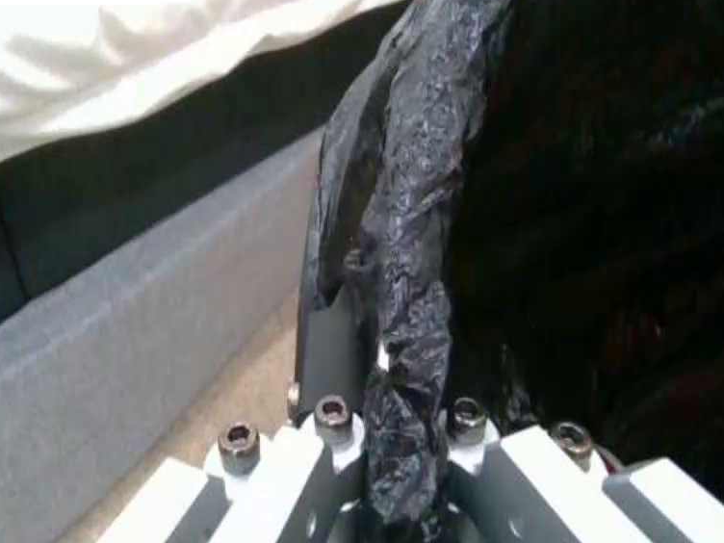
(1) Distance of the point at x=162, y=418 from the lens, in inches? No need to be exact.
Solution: 21
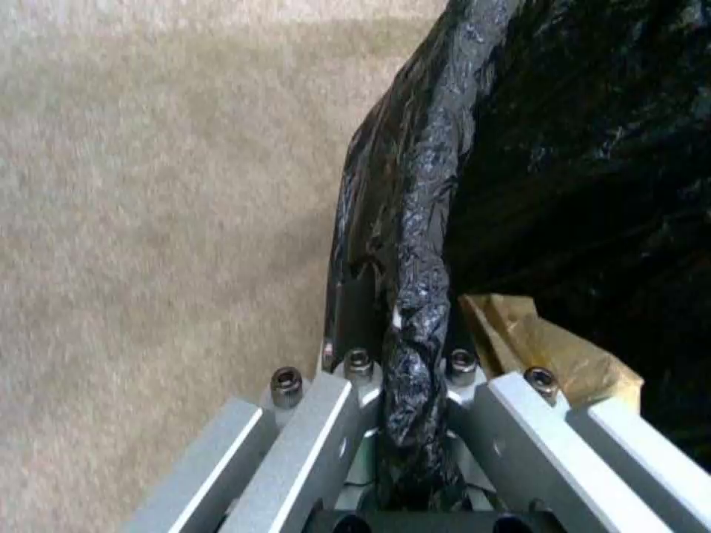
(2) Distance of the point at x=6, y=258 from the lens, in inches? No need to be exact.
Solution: 9
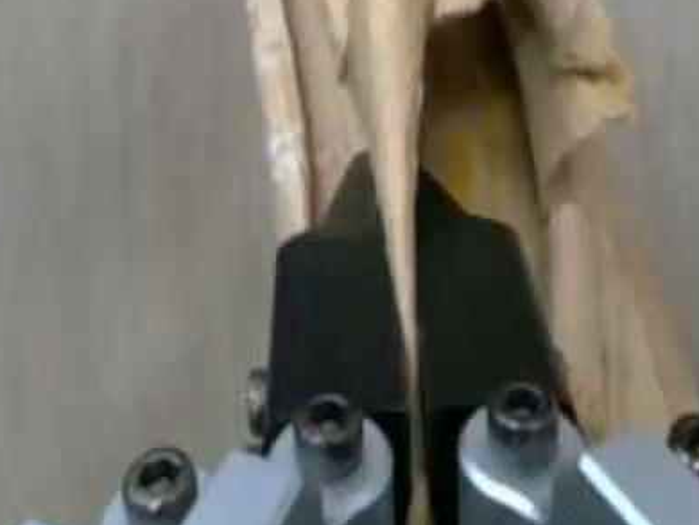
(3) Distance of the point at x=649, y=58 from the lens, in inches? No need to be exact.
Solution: 11
